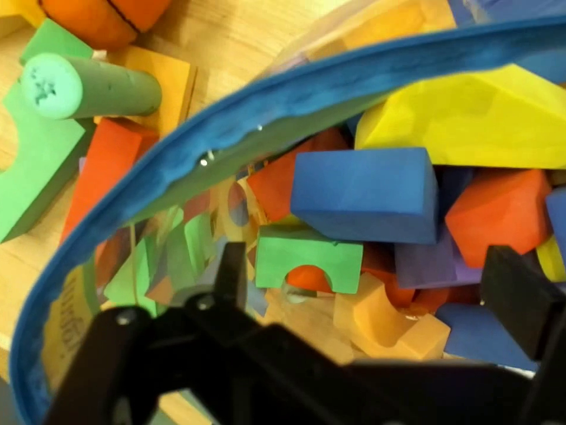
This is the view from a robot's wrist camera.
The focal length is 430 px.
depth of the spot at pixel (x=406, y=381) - 8.9 cm
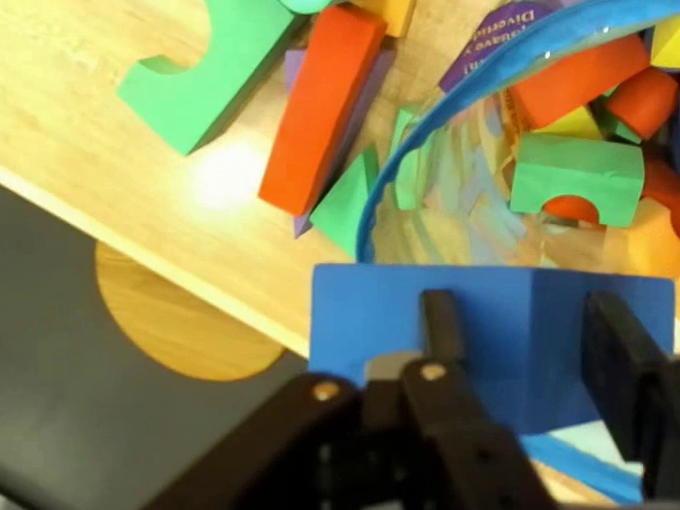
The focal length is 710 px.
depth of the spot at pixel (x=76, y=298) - 210.9 cm
